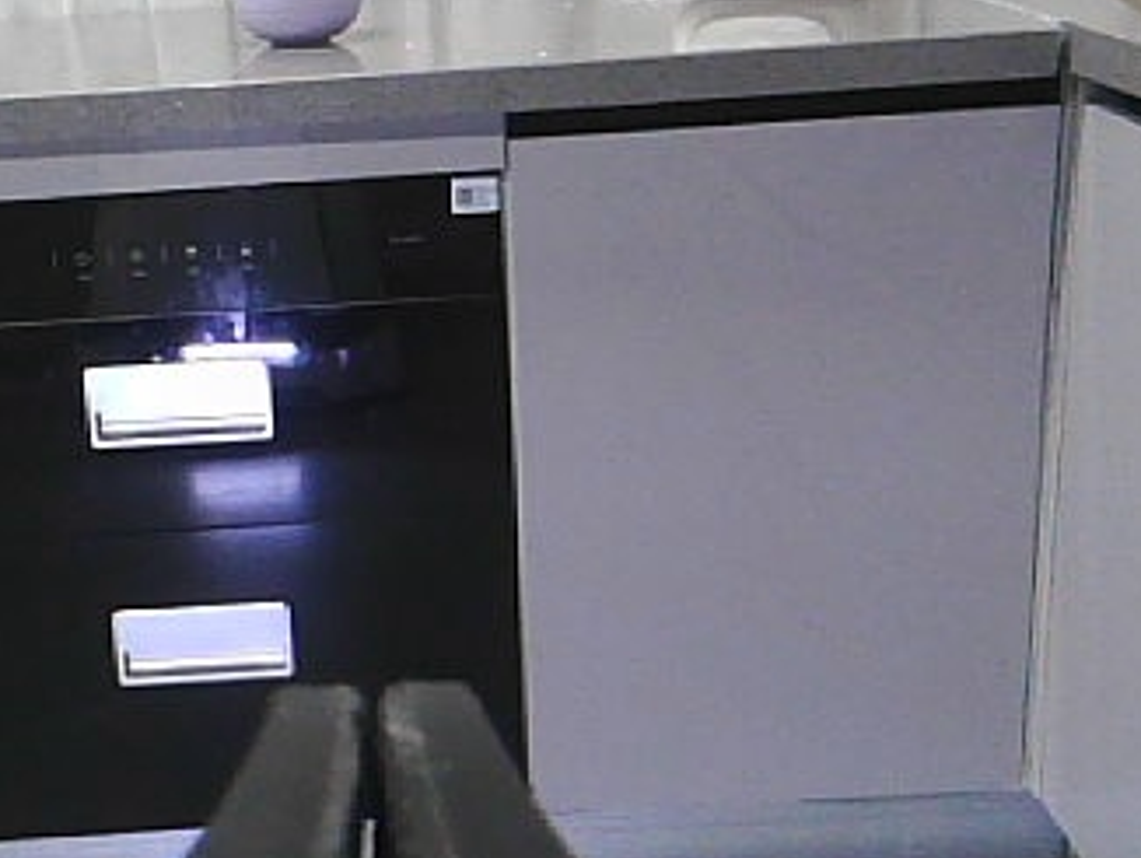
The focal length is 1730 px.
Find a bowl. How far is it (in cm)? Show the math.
Pixel: (295, 12)
Endpoints: (236, 8), (358, 8)
Span in the image = 358 - 236 = 122 px
Real span ≈ 11.5 cm
Distance from the camera = focal length * real span / span in the image = 1730 * 11.5 / 122 = 163.1 cm
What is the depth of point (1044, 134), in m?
1.398
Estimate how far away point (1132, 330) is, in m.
1.336
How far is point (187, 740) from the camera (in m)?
1.605
